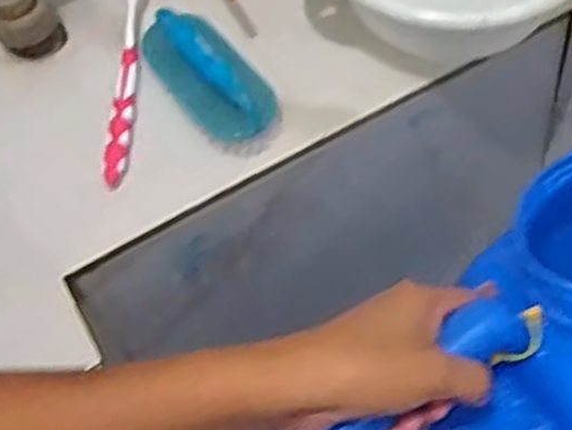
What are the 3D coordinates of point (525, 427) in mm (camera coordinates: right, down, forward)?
(125, 111, 454)

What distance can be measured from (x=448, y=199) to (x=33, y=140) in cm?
32.3

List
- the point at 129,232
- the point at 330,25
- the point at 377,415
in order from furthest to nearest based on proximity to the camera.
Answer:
1. the point at 330,25
2. the point at 129,232
3. the point at 377,415

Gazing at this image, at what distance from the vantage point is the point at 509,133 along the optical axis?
690 millimetres

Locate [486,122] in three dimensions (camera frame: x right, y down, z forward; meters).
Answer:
(0.158, -0.072, 0.675)

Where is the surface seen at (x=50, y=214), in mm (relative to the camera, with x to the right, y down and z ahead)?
(-156, -1, 600)

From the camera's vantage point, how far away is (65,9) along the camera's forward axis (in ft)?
2.20

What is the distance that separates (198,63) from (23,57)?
0.505 ft

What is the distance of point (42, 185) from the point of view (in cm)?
61.3

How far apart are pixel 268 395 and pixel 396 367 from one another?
2.35 inches

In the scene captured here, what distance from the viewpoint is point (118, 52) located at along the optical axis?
0.64 m

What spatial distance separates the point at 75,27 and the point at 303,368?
37.8 centimetres

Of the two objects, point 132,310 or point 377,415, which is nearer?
point 377,415

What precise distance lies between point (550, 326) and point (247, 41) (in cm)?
32.2

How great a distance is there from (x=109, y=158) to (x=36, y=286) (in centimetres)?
9.6

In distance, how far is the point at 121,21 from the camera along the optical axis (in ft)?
2.12

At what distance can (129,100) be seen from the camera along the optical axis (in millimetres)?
620

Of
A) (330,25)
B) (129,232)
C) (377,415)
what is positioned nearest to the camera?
(377,415)

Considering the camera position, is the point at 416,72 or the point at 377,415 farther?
the point at 416,72

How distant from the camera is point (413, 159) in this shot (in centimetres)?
66.5

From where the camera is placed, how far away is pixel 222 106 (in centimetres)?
59.5

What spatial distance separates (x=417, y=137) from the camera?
651 mm
